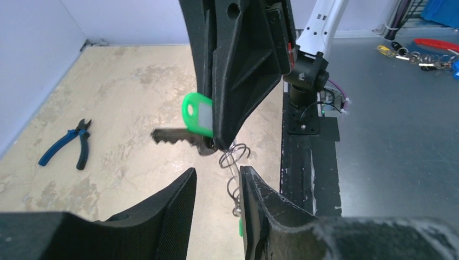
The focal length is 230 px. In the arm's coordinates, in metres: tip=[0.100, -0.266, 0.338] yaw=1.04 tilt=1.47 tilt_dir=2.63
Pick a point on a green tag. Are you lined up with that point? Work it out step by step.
Green tag: at (197, 114)
Going straight down, the gripper lands at: (253, 253)
Error right in the image ≈ -0.008 m
Error up in the image ≈ 0.017 m
Image right, in the arm's axes = (cos(yaw), sin(yaw)) = (cos(1.04), sin(1.04)) = (0.506, 0.862)
Image up, in the arm's axes = (-sin(yaw), cos(yaw)) = (-0.862, 0.506)
Move = error right × image right + error up × image up = -0.008 × (0.506, 0.862) + 0.017 × (-0.862, 0.506) = (-0.019, 0.002) m
Goal = tip + move = (0.100, -0.266) + (-0.019, 0.002) = (0.081, -0.264) m
Distance to move = √((-0.019)² + 0.002²) = 0.019 m
Lined up (within 0.02 m)? 0.019 < 0.02, so yes
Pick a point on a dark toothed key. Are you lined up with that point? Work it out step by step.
Dark toothed key: at (174, 137)
Going straight down, the gripper lands at: (253, 253)
Error right in the image ≈ -0.017 m
Error up in the image ≈ 0.000 m
Image right, in the arm's axes = (cos(yaw), sin(yaw)) = (cos(1.04), sin(1.04)) = (0.506, 0.862)
Image up, in the arm's axes = (-sin(yaw), cos(yaw)) = (-0.862, 0.506)
Move = error right × image right + error up × image up = -0.017 × (0.506, 0.862) + 0.000 × (-0.862, 0.506) = (-0.009, -0.015) m
Goal = tip + move = (0.100, -0.266) + (-0.009, -0.015) = (0.091, -0.281) m
Distance to move = √((-0.009)² + (-0.015)²) = 0.017 m
Lined up (within 0.02 m)? 0.017 < 0.02, so yes
